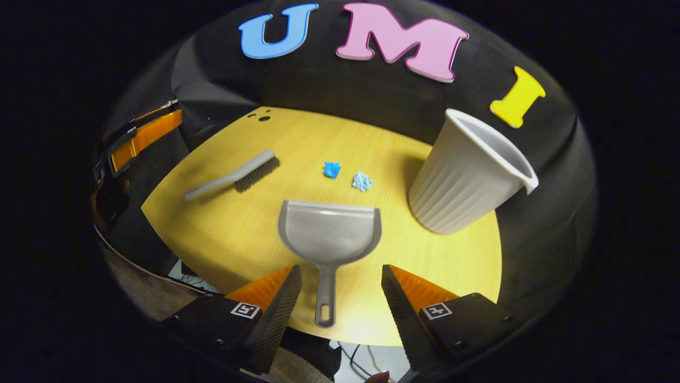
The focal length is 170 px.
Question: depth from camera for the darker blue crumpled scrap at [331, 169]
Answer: about 16.5 in

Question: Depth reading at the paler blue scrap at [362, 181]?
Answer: about 15.7 in

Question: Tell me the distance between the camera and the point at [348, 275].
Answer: about 10.9 in

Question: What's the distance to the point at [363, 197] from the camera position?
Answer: about 15.8 in

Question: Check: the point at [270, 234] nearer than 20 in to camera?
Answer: yes

